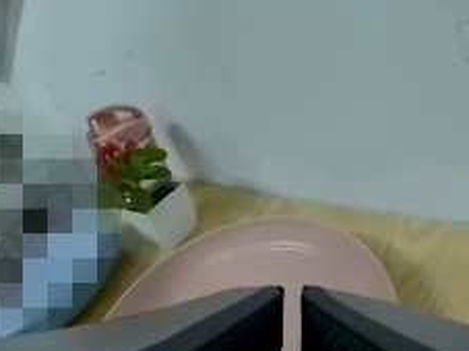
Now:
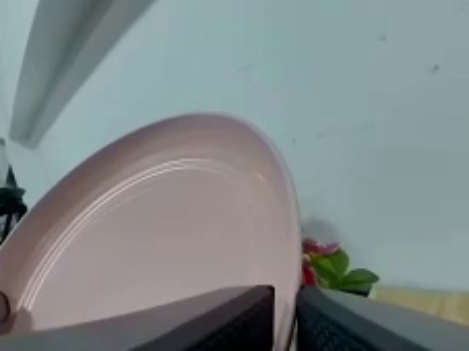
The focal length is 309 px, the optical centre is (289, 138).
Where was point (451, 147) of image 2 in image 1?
[240, 40]
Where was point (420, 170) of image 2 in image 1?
[223, 67]
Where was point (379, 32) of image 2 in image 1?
out of view
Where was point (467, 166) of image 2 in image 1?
[257, 60]
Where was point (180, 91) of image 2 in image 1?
[72, 11]
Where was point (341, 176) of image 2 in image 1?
[175, 78]
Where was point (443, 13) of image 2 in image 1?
out of view
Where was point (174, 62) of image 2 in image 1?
out of view
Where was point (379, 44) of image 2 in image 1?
out of view
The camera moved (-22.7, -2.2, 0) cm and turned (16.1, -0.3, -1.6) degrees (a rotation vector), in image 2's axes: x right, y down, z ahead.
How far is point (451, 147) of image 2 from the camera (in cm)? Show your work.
Same point in image 1: (240, 40)
Lens distortion: too large to triangulate
Estimated depth ≈ 32.3 cm
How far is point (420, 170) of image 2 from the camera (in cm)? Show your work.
Same point in image 1: (223, 67)
Lens distortion: too large to triangulate
Estimated depth ≈ 35.2 cm
